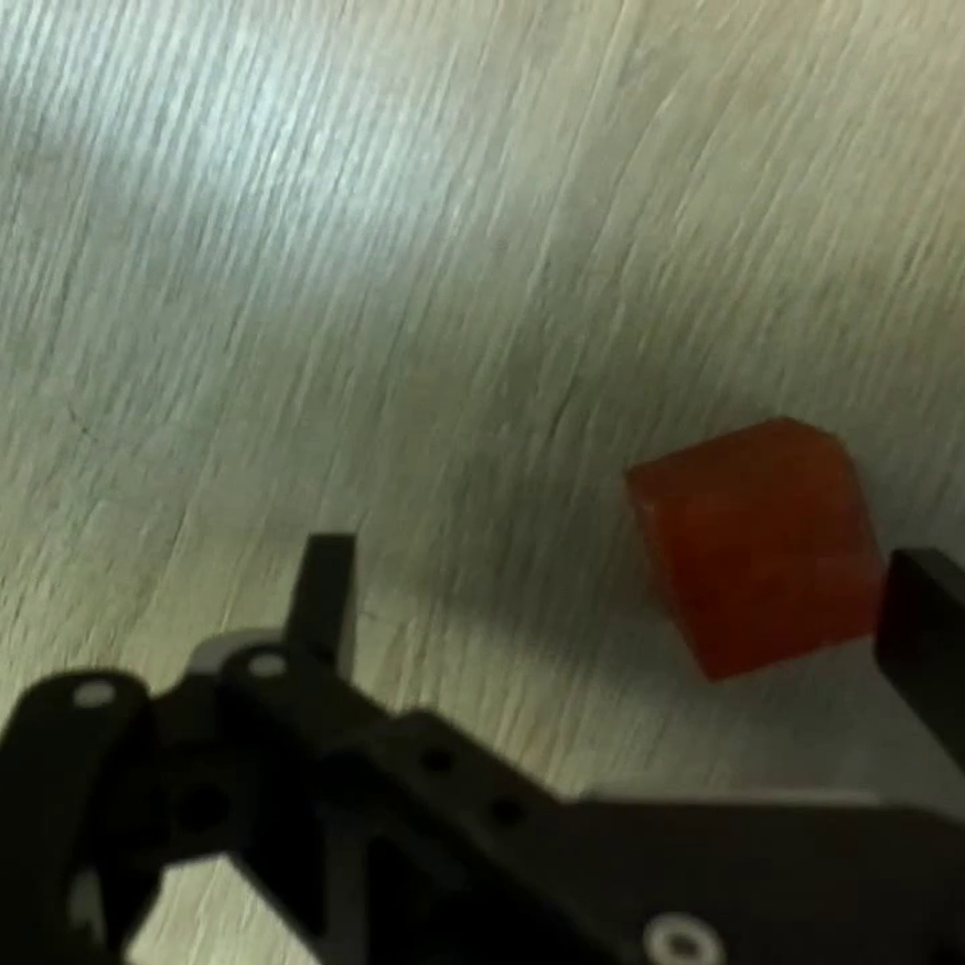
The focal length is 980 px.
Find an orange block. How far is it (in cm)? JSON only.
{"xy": [749, 504], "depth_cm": 18.7}
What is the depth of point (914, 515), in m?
0.22
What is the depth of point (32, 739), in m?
0.10
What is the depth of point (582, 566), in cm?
22.9
